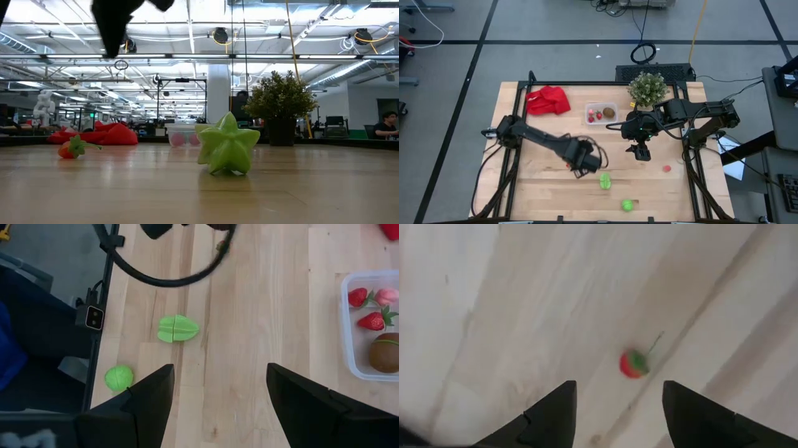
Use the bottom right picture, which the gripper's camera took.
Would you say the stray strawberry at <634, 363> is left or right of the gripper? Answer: right
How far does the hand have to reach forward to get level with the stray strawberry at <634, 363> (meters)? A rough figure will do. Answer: about 0.12 meters
